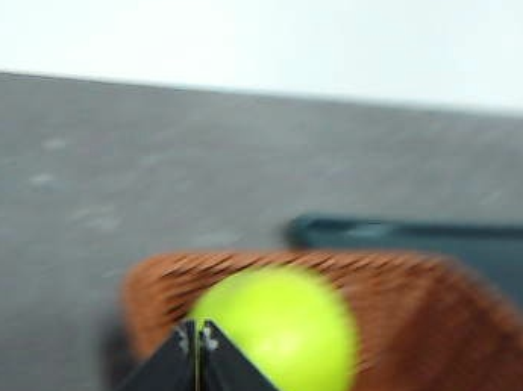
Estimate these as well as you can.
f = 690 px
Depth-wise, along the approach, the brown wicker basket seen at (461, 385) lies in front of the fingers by 18 centimeters.
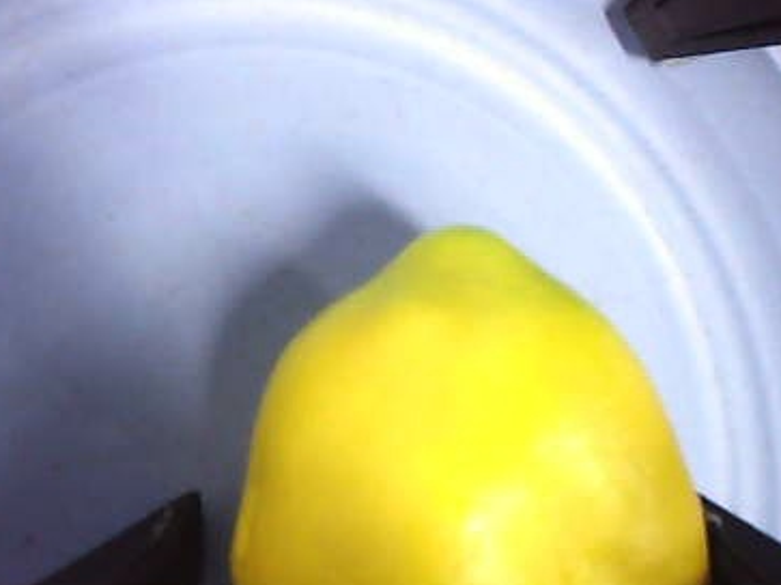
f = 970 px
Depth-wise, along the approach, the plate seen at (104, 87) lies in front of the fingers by 4 centimeters.
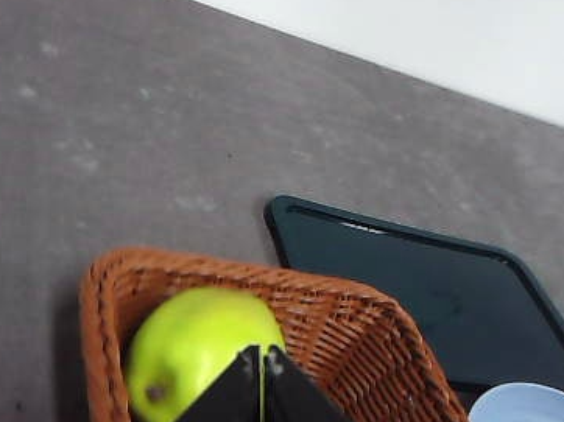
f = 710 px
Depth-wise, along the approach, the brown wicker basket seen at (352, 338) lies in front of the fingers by 25 centimeters.
